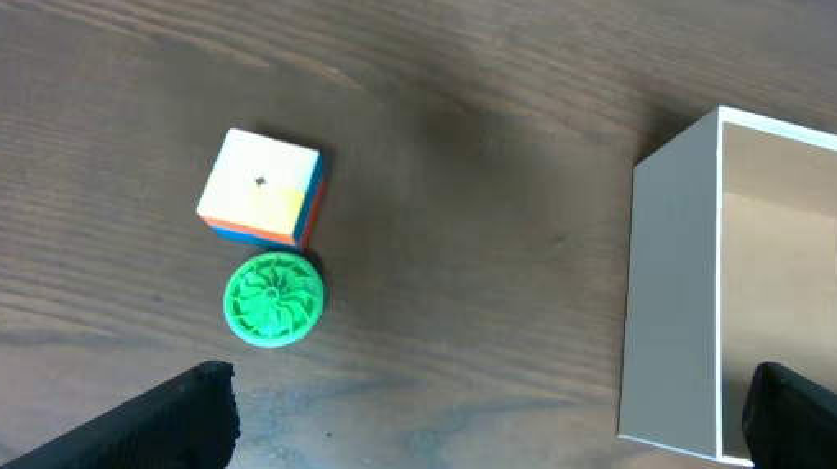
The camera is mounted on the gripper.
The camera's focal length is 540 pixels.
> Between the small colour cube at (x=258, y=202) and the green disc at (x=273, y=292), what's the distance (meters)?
0.05
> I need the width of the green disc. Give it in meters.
0.05
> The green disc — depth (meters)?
0.29
